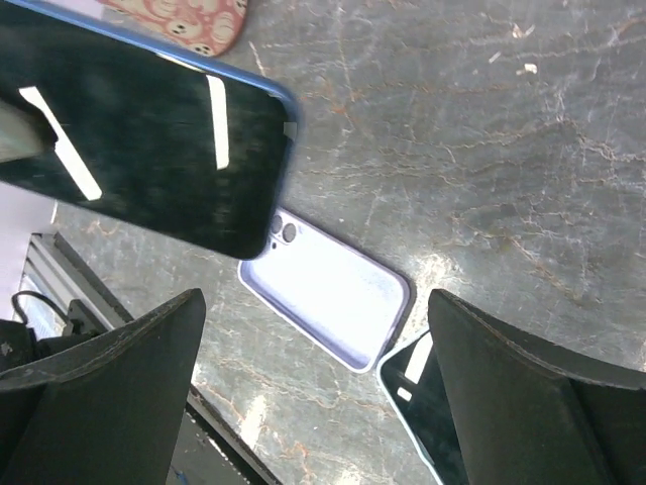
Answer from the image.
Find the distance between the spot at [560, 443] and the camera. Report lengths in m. 0.069 m
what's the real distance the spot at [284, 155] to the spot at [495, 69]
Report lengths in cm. 18.3 cm
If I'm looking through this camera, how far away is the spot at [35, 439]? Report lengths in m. 0.061 m
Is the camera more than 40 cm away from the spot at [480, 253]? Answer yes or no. no
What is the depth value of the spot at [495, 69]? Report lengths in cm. 24.3 cm
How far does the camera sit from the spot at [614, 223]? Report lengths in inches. 8.0 in
